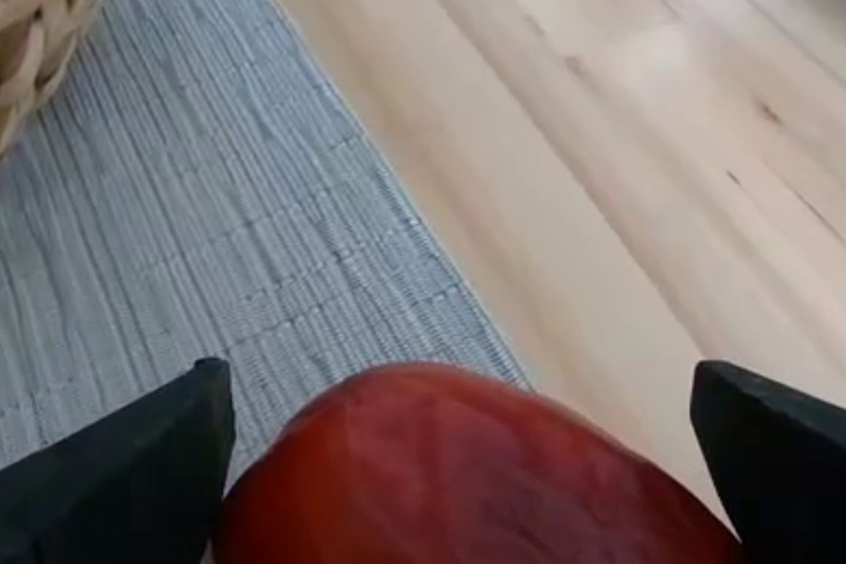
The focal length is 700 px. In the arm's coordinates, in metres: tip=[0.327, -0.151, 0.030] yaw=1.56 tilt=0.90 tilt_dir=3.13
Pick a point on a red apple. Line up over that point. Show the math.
Red apple: at (476, 521)
Where the gripper would land: (474, 385)
Gap right in the image ≈ -0.003 m
Gap up in the image ≈ -0.024 m
Image right, in the arm's axes = (cos(yaw), sin(yaw)) = (cos(1.56), sin(1.56)) = (0.011, 1.000)
Image up, in the arm's axes = (-sin(yaw), cos(yaw)) = (-1.000, 0.011)
Move = gap right × image right + gap up × image up = -0.003 × (0.011, 1.000) + (-0.024) × (-1.000, 0.011) = (0.024, -0.003) m
New position = tip + move = (0.327, -0.151) + (0.024, -0.003) = (0.351, -0.154) m
Distance to move = √(0.024² + (-0.003)²) = 0.024 m
Lined up before moving (within 0.02 m)? 0.024 ≥ 0.02, so no
